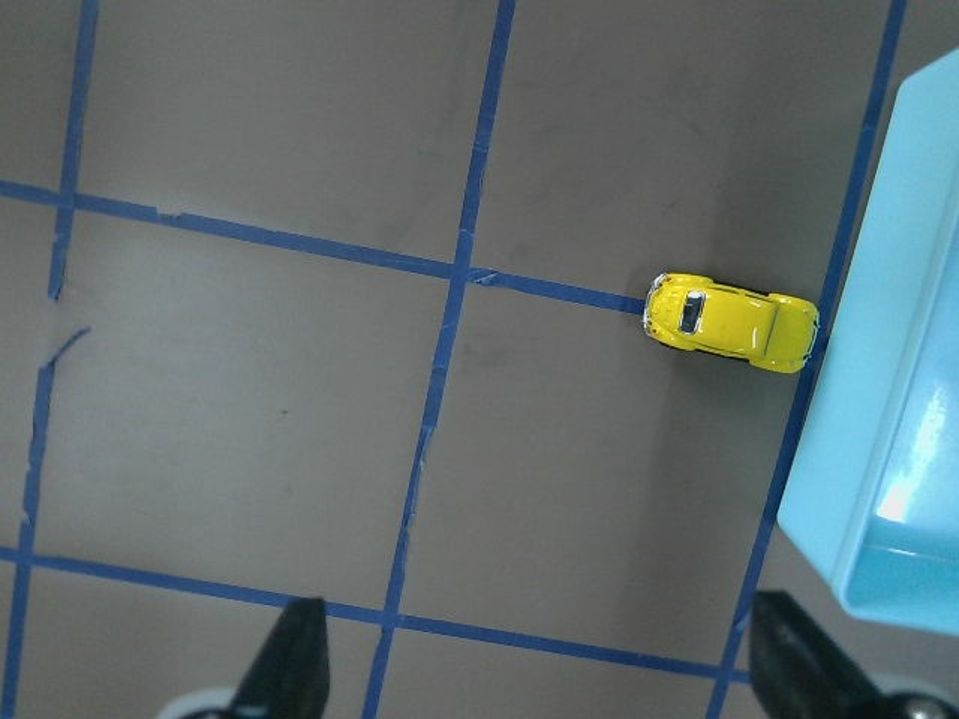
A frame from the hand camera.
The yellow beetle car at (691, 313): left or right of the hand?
right
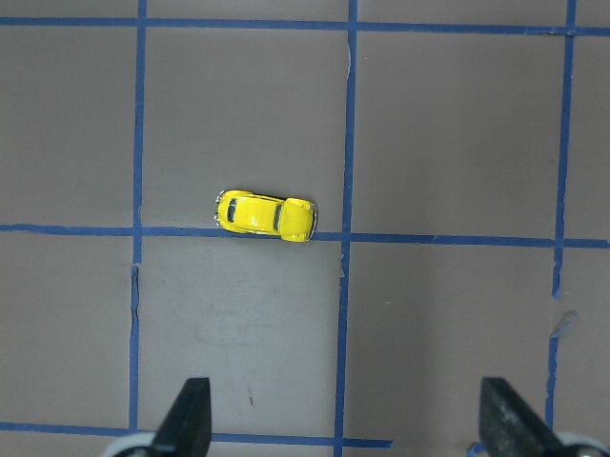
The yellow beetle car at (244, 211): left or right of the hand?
left
